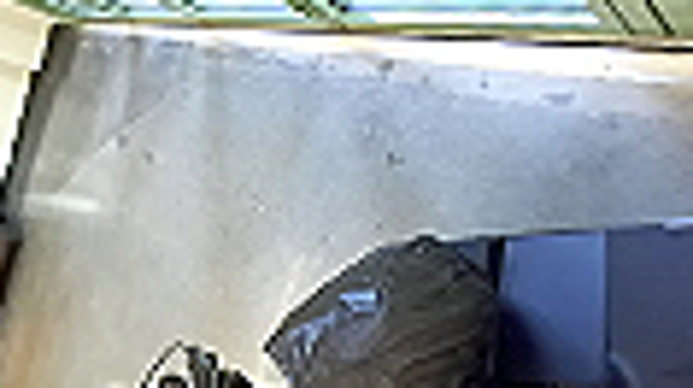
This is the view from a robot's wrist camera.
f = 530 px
1. Distance of point (x=466, y=97) from the lens (meters)? Number only.
1.29
2. How much distance separates the camera from point (x=184, y=97) (meters)? Number only.
2.31
3. Point (x=120, y=55) is further than point (x=290, y=291) by how much (meters)? Number only.
1.32
4. How far would I have to move to get from point (x=184, y=97) to point (x=314, y=279) in a straight line (meters)? Number only.
1.19
